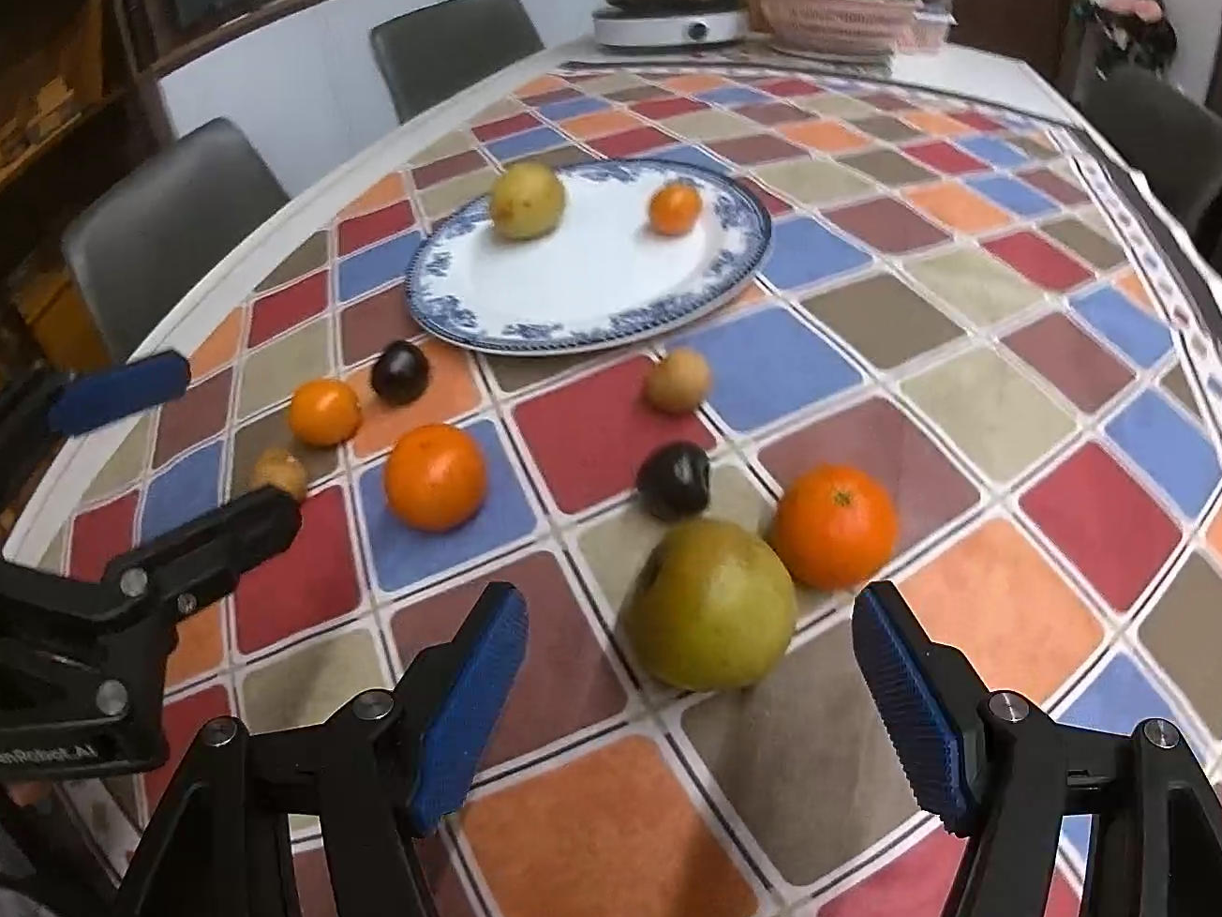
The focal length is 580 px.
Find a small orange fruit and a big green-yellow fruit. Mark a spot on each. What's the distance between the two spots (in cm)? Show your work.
Small orange fruit: at (324, 415), depth ≈ 22.2 cm
Big green-yellow fruit: at (709, 614), depth ≈ 13.9 cm
Difference across the image ≈ 17.7 cm
Depth difference = 22.2 - 13.9 = 8.3 cm
Total distance = sqrt(difference across the image^2 + depth difference^2) = sqrt(17.7^2 + 8.3^2) = 19.5 cm
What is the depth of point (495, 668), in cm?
9.8
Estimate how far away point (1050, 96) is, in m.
0.670
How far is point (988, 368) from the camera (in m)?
0.254
